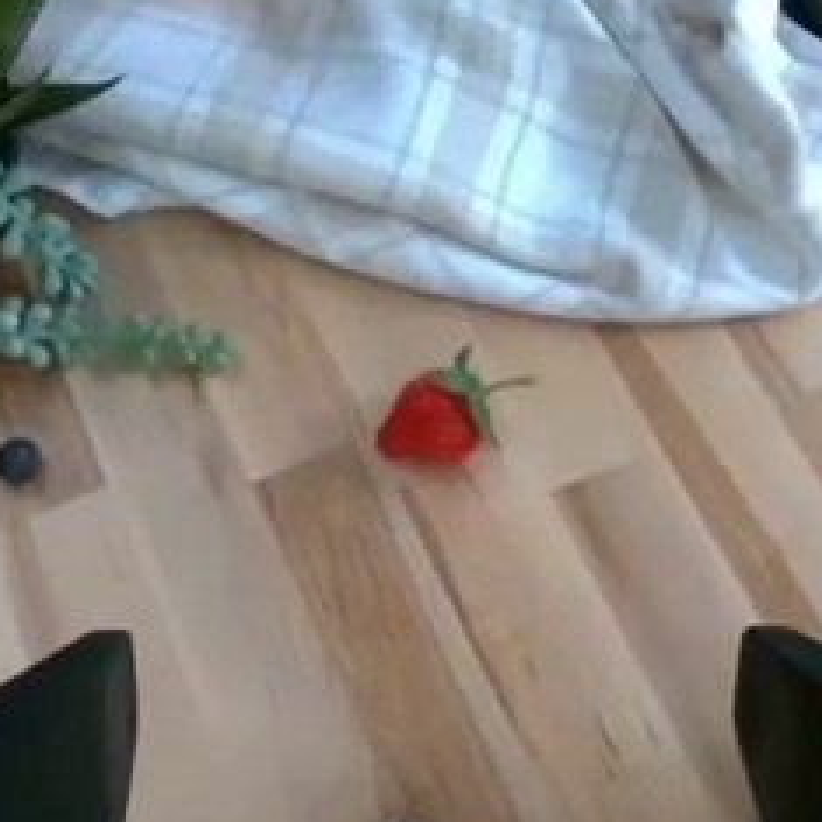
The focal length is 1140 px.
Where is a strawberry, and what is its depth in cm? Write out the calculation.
Location: (435, 428)
Edges: (410, 385), (491, 440)
Size in pixels = √((491 - 410)² + (440 - 385)²) = 98 px
True size ≈ 3.3 cm
Distance = focal length · true size / size in pixels = 1140 · 3.3 / 98 = 38.4 cm
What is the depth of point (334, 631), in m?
0.369
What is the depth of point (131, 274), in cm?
41.2
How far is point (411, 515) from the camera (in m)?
0.382
